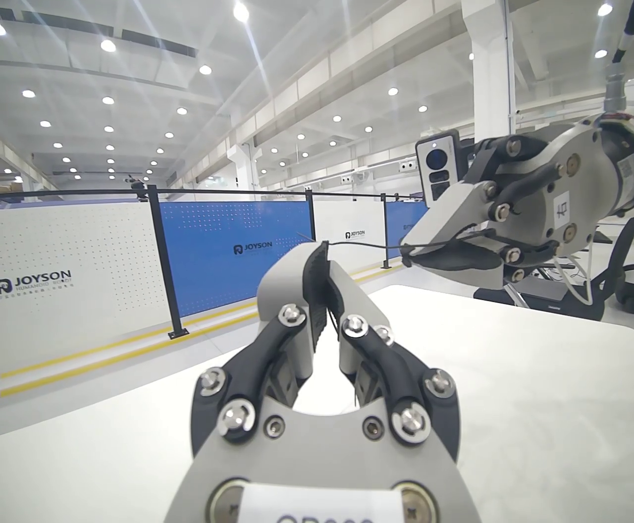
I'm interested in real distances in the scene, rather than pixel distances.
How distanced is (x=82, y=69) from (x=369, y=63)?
15.619 feet

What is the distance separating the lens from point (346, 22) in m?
3.545

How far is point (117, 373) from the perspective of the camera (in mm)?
1467

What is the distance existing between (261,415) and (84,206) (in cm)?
234.5

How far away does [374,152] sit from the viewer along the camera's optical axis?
574.3 cm

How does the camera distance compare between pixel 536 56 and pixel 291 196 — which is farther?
pixel 536 56

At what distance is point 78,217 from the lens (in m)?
1.596

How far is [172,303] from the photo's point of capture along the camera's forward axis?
5.945ft

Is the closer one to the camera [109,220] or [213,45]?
[109,220]

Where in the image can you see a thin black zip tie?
(365, 246)

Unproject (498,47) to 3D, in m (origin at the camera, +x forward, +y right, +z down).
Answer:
(3.008, 2.486, -3.033)

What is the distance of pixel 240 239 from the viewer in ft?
7.427

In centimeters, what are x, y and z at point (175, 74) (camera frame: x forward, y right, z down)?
(391.0, -256.3, -327.6)

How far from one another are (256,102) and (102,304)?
189.55 inches

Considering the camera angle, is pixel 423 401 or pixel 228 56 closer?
pixel 423 401

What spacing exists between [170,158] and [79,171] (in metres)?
2.378

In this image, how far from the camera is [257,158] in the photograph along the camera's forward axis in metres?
6.191

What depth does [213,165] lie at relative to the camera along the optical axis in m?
6.291
